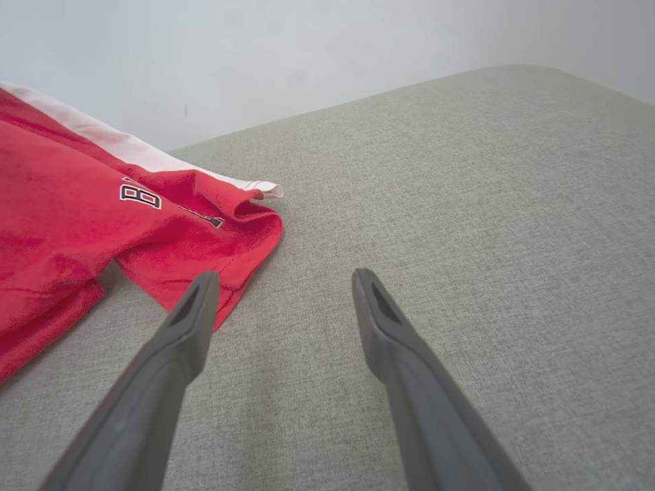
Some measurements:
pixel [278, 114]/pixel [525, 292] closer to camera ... pixel [525, 292]
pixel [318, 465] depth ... 12.2 cm
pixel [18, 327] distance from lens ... 17.2 cm
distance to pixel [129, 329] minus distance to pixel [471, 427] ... 11.7 cm
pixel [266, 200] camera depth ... 24.9 cm
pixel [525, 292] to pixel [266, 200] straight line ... 17.2 cm
